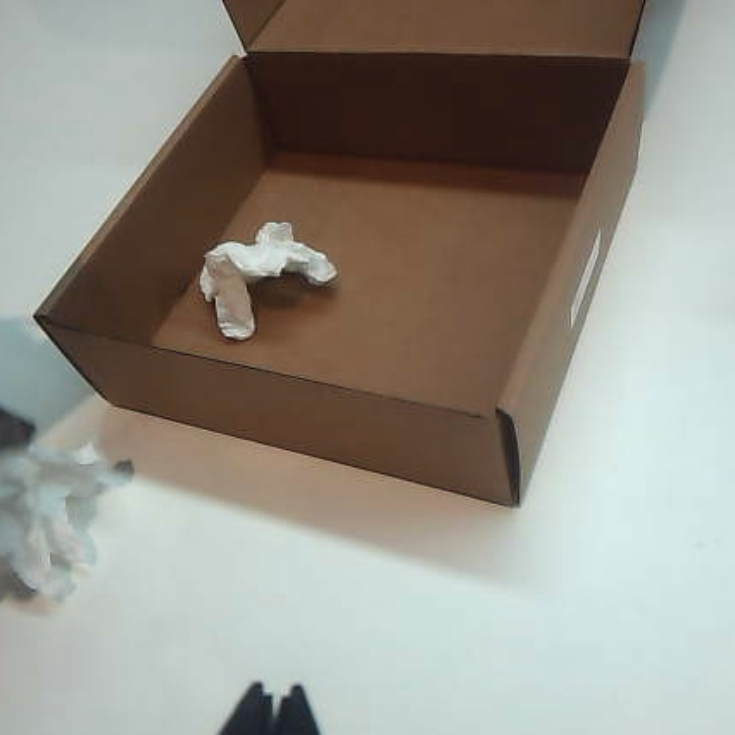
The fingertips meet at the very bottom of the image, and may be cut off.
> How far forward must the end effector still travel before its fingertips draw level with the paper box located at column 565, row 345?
0.209 m more.
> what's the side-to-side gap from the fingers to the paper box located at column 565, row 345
Around 0.086 m to the right.
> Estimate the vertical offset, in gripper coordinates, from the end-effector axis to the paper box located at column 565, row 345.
It's 0.054 m down in the gripper's frame.
